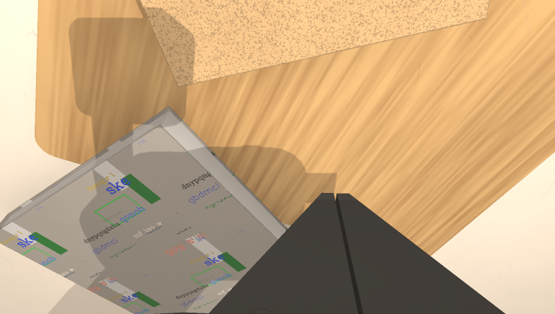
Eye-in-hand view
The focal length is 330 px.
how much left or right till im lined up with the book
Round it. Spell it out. eleven centimetres left
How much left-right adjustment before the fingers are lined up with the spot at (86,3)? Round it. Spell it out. eleven centimetres left
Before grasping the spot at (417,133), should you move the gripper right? yes
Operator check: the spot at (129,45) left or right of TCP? left
